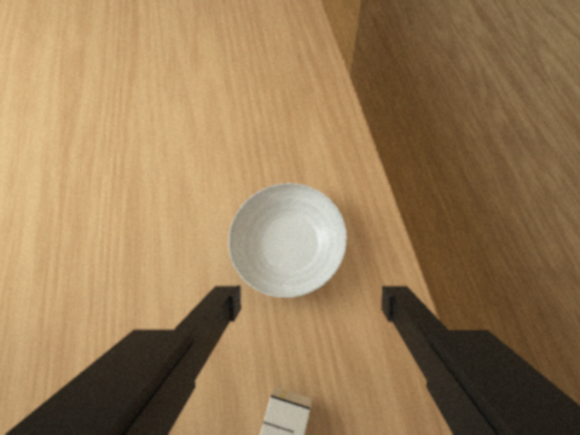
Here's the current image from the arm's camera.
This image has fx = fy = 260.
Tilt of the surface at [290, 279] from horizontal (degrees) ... 31 degrees
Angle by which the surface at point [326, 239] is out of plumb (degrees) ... 59 degrees
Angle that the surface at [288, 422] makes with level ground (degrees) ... 0 degrees
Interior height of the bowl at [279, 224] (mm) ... 23mm
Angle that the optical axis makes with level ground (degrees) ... 69 degrees
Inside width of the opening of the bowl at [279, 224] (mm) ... 104mm
